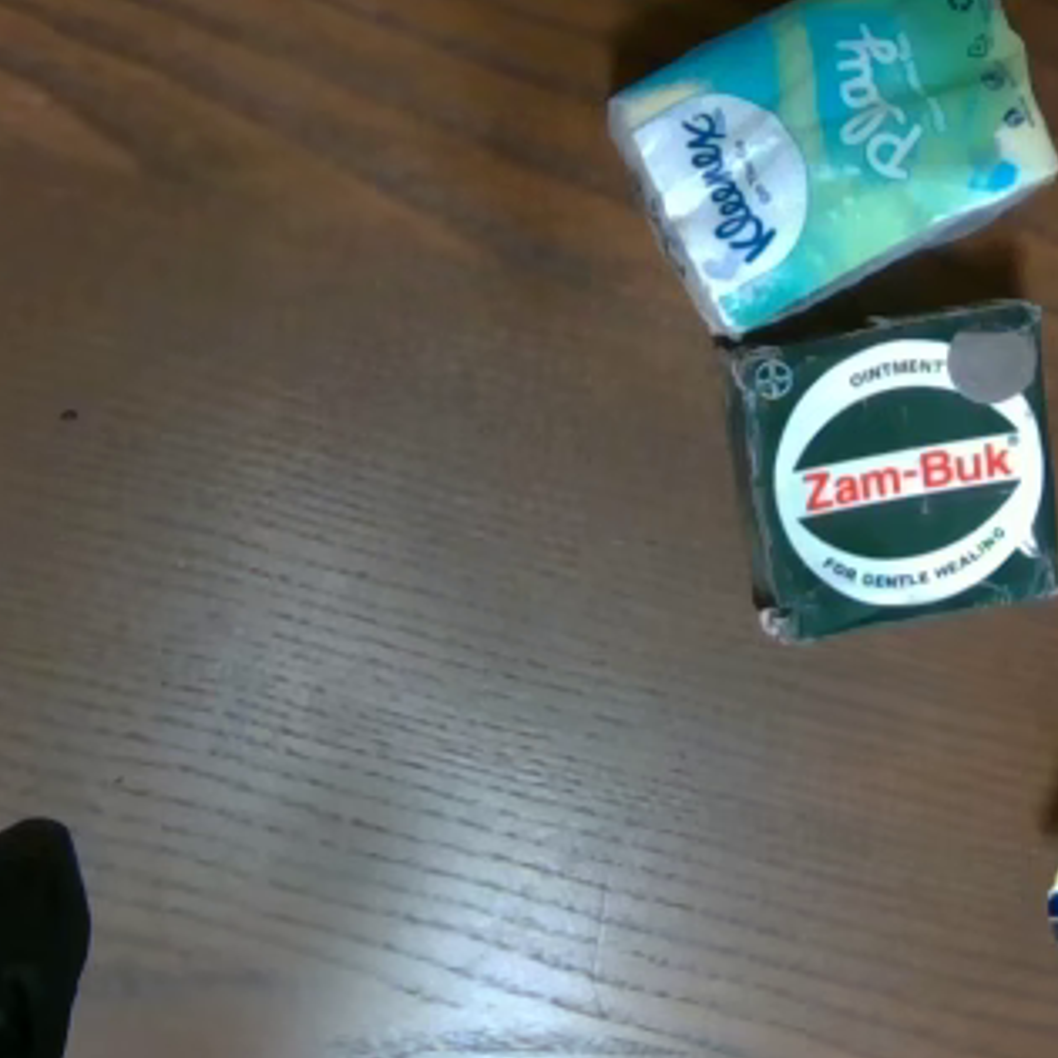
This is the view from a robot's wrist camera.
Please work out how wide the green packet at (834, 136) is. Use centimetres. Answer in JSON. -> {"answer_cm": 5.0}
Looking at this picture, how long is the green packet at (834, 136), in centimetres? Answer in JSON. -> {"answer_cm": 7.6}
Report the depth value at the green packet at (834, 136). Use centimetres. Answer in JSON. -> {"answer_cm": 20.3}
